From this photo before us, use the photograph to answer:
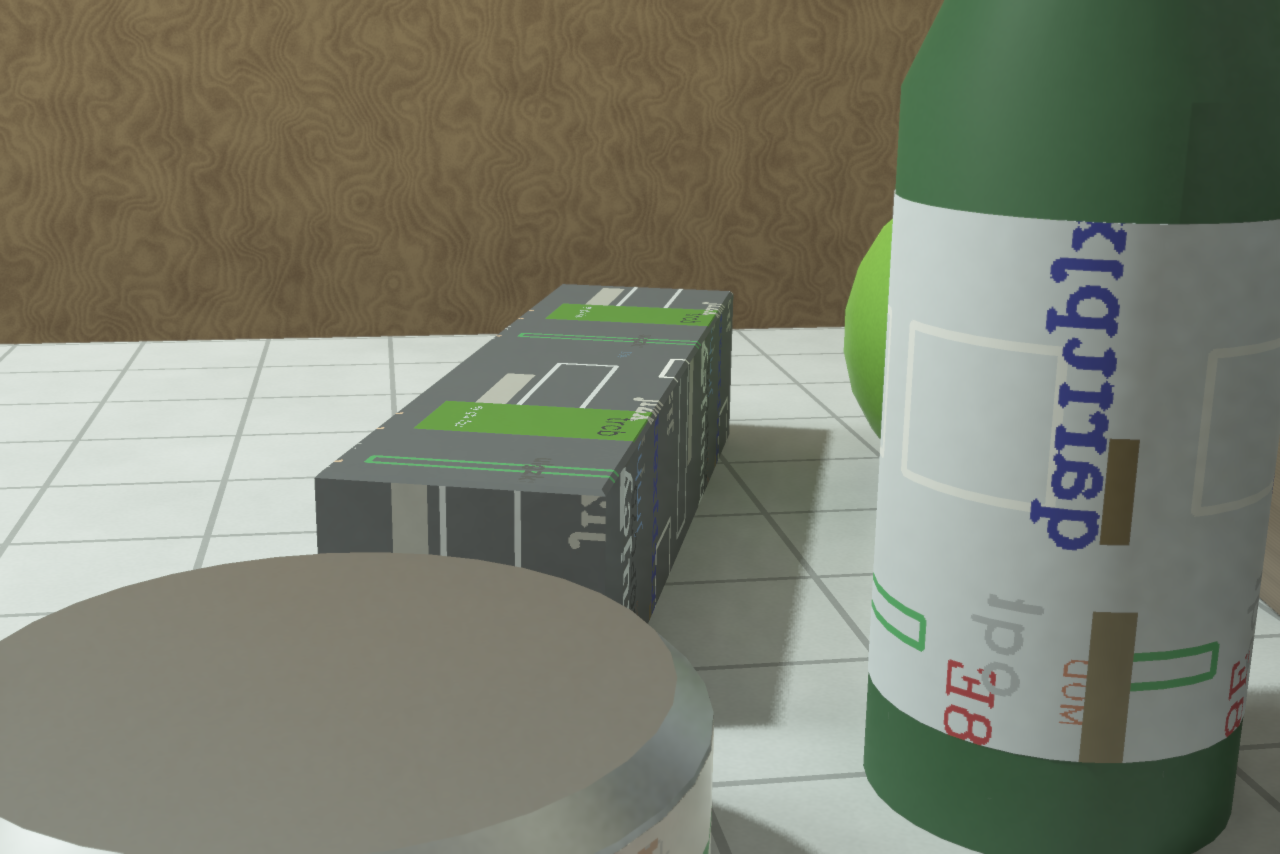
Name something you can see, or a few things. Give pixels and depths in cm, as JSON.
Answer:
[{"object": "box", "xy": [553, 445], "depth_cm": 24.4}]

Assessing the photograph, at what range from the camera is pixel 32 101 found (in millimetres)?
590

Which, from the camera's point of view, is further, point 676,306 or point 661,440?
point 676,306

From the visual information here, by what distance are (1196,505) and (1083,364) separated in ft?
0.075

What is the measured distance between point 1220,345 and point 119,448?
0.277 m

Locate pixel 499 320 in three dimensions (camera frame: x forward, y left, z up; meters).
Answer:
(0.642, 0.059, 0.044)

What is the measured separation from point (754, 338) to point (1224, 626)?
327mm

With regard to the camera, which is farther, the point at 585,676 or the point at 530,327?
the point at 530,327

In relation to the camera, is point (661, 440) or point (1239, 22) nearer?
point (1239, 22)

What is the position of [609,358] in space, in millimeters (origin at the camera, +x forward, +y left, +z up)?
(306, 6, 14)

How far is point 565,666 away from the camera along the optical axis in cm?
16.9

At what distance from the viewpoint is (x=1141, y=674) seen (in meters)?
0.189

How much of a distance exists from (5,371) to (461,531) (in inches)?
10.97

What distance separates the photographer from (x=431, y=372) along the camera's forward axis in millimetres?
459

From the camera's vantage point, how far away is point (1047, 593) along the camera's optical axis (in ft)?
0.614

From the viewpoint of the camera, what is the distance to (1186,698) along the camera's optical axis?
0.191 metres

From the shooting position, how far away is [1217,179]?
17.4cm

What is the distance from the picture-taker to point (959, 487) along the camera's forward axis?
0.190 meters
